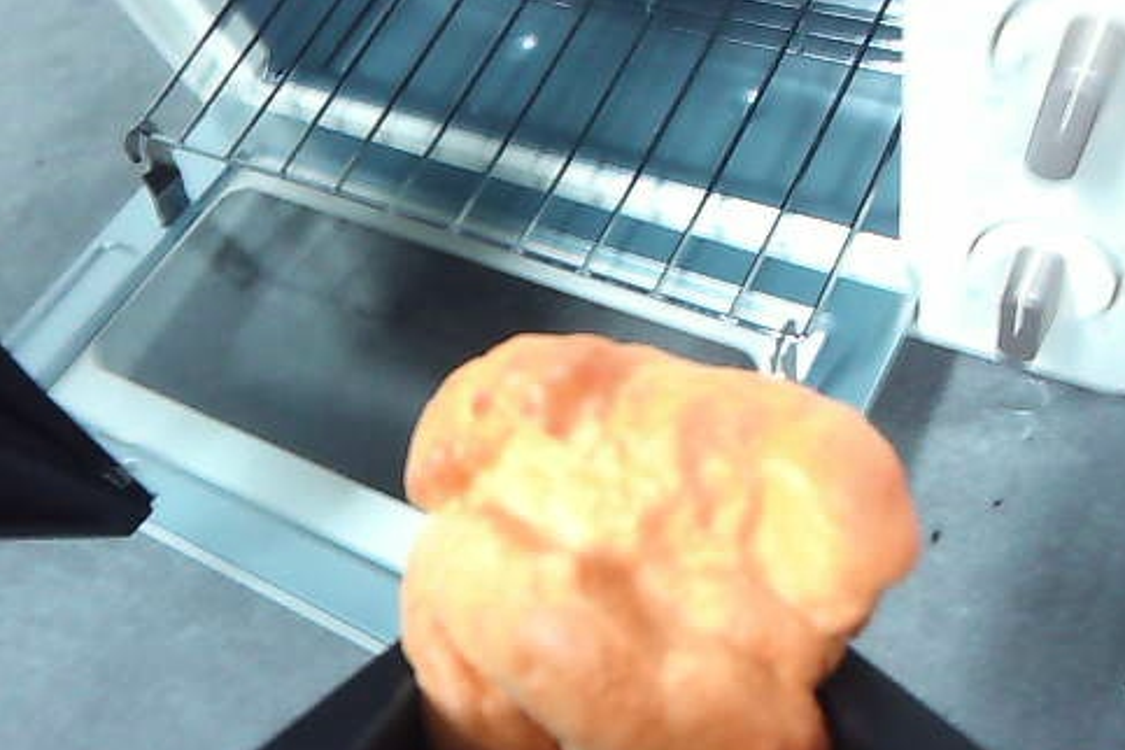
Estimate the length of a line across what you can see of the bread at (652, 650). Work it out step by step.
Actual size ≈ 4.0 cm
Opposite edges: (402, 645), (843, 654)
Apparent size = √((843 - 402)² + (654 - 645)²) = 441 px
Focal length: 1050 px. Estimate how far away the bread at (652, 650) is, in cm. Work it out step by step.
Depth = focal length · actual size / apparent size = 1050 · 4.0 / 441 = 9.5 cm
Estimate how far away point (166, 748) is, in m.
0.348
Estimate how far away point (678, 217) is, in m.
0.377
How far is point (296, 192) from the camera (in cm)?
45.1
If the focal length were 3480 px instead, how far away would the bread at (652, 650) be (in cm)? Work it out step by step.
Depth = focal length · actual size / apparent size = 3480 · 4.0 / 441 = 31.6 cm
